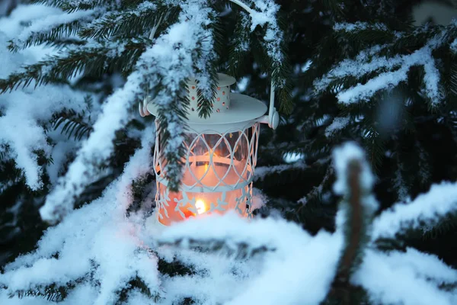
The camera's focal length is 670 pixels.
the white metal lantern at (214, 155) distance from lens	60.6 centimetres
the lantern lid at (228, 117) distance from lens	53.9 centimetres
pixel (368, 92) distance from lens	50.2 centimetres
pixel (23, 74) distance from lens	45.7 centimetres
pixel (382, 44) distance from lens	54.9 centimetres
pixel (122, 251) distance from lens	54.3 centimetres
